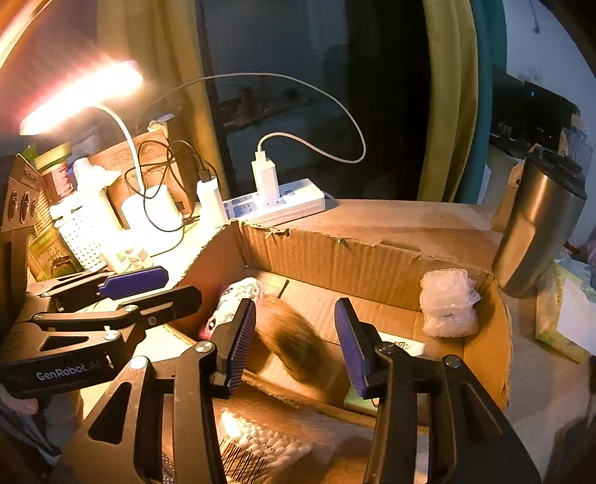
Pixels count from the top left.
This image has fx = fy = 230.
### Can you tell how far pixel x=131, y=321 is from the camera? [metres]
0.087 metres

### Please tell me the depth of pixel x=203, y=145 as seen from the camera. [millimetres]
407 millimetres

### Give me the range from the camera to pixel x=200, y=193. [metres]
0.271 metres

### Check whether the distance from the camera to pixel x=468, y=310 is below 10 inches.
yep

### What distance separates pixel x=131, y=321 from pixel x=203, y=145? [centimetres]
41.0 centimetres

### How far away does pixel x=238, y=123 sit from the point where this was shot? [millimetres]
480 millimetres

